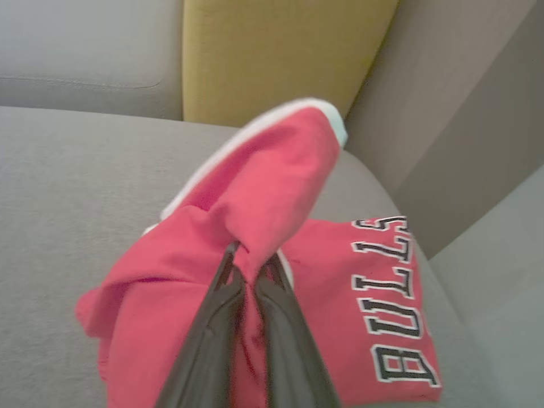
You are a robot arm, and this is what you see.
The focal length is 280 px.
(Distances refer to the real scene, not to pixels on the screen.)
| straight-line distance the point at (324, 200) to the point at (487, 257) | 38 cm |
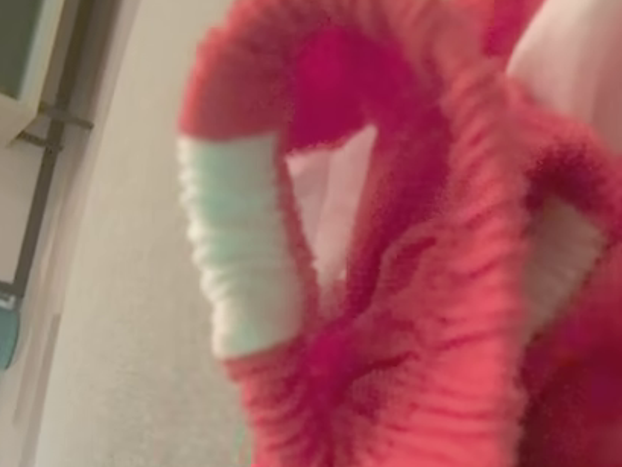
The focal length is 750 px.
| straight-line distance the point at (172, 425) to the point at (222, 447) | 4 cm |
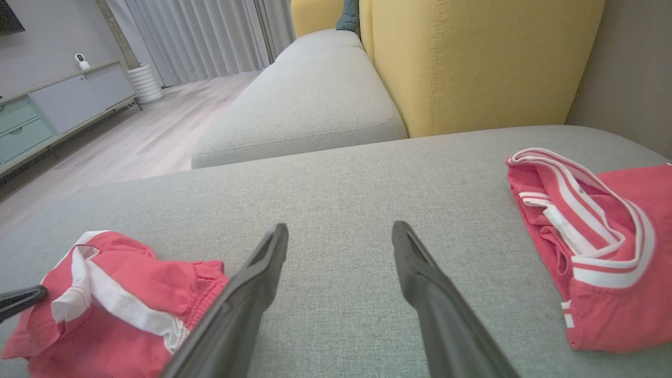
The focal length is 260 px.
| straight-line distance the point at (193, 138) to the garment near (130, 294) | 184 cm |
